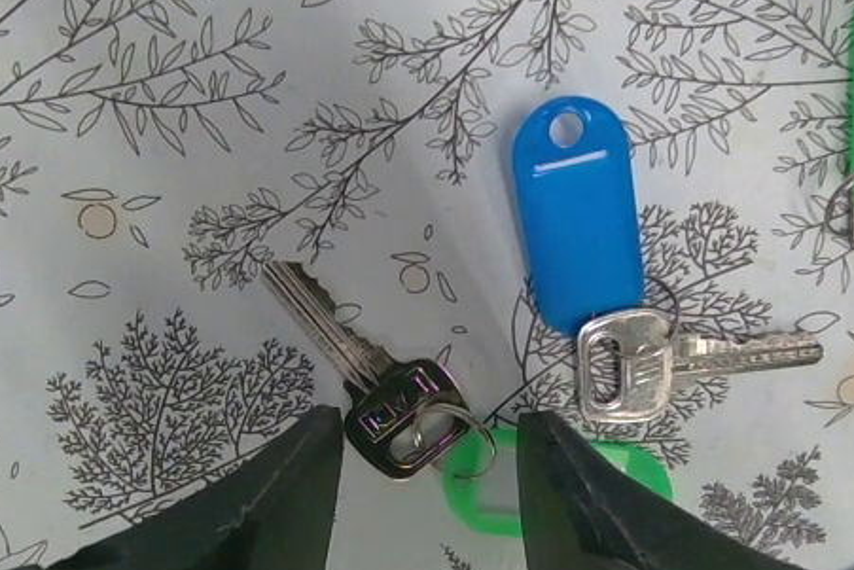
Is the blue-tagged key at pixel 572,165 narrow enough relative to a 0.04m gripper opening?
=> yes
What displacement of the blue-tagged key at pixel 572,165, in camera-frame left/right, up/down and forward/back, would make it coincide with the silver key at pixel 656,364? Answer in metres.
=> 0.020m right, 0.038m down, 0.014m forward
